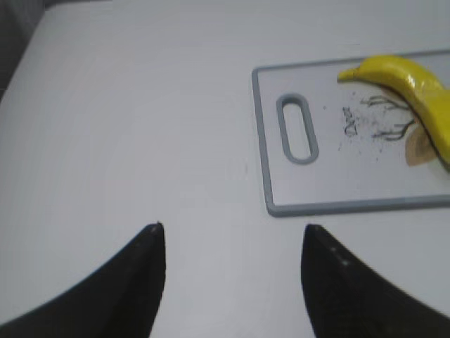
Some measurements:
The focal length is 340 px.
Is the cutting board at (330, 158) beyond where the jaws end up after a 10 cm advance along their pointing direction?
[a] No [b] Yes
[b] Yes
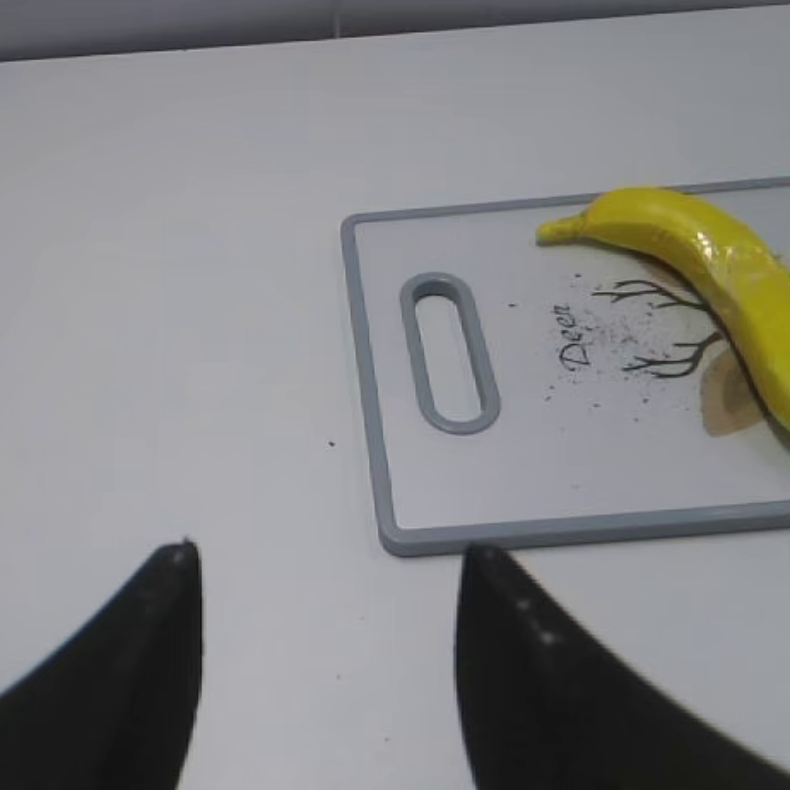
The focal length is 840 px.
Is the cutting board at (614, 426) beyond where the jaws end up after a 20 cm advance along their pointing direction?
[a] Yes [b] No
[a] Yes
